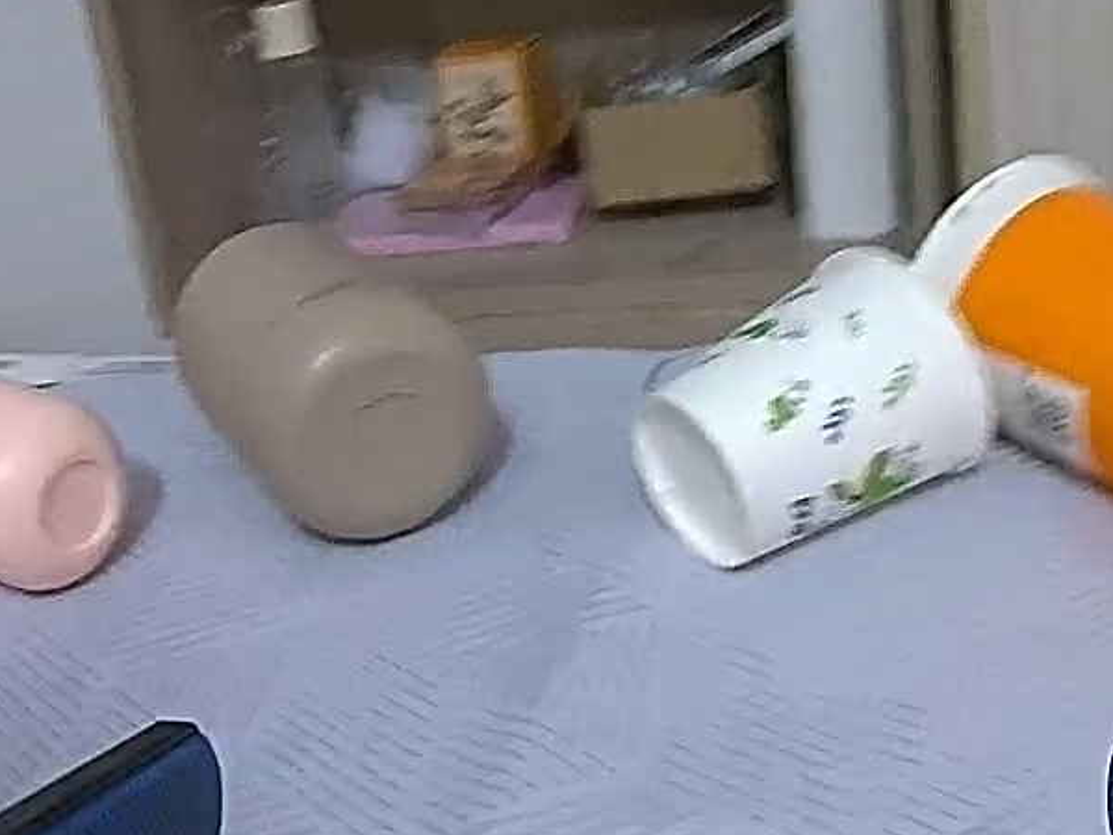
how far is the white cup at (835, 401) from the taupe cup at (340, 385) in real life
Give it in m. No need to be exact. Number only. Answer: 0.14
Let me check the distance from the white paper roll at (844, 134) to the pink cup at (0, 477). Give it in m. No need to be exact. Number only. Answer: 0.57
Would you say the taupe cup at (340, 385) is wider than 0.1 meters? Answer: no
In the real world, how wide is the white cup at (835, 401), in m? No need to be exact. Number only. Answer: 0.06
